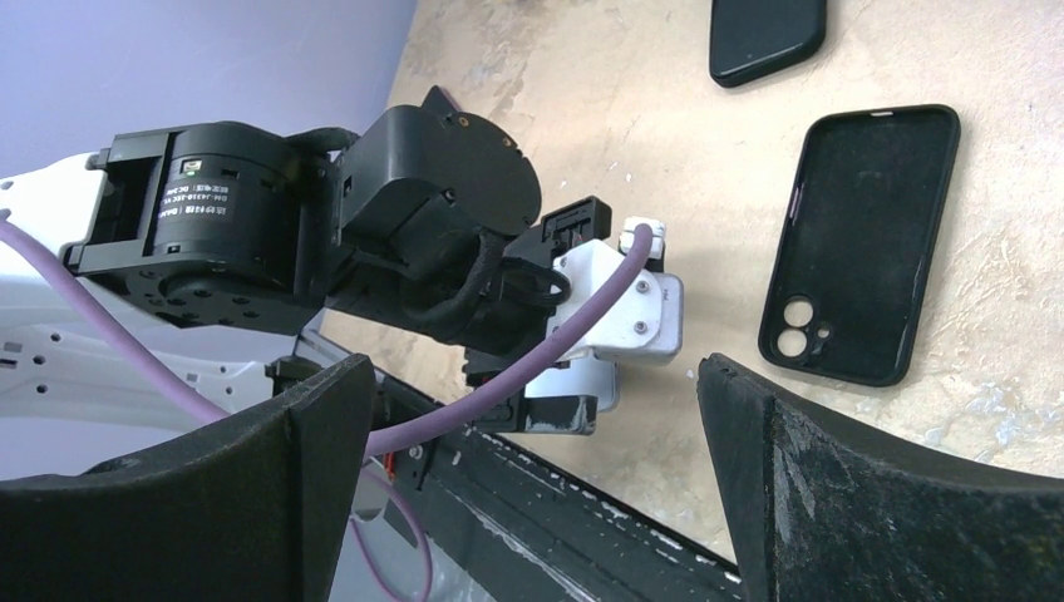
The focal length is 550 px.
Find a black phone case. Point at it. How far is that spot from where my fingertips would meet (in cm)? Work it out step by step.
Where the fingertips would meet: pixel (536, 365), depth ≈ 15.0 cm
Black phone case: pixel (870, 188), depth ≈ 29.8 cm
Ahead = object depth - fingertip depth = 29.8 - 15.0 = 14.8 cm
Right of the fingertips ≈ 18.2 cm
Down from the fingertips ≈ -8.2 cm
Straight-line distance = √(ahead² + right² + down²) = √(14.8² + 18.2² + (-8.2)²) = 24.8 cm
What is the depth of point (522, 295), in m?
0.287
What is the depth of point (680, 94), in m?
0.409
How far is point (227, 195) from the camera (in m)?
0.211
